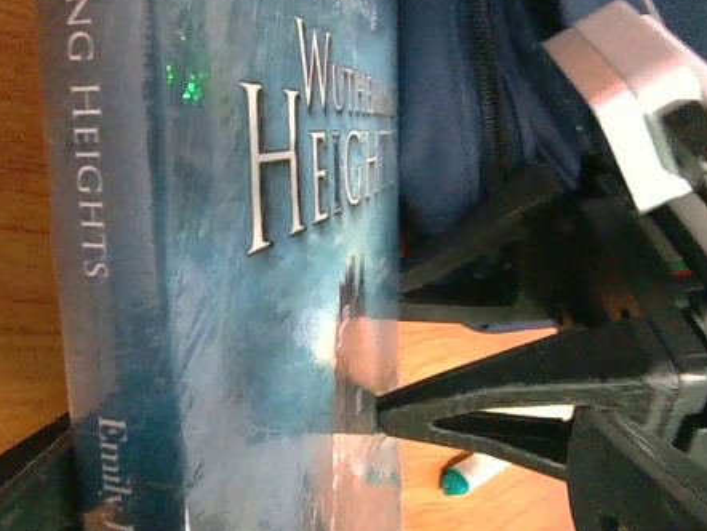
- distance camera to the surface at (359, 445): 16.1 cm
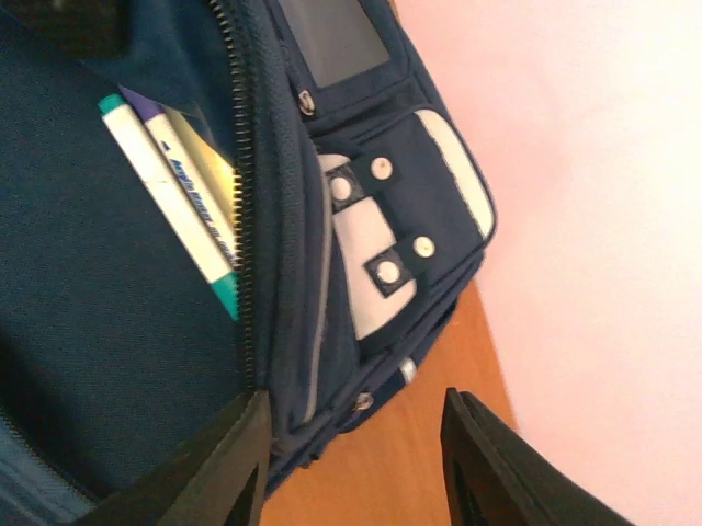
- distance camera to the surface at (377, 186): 27.7 cm
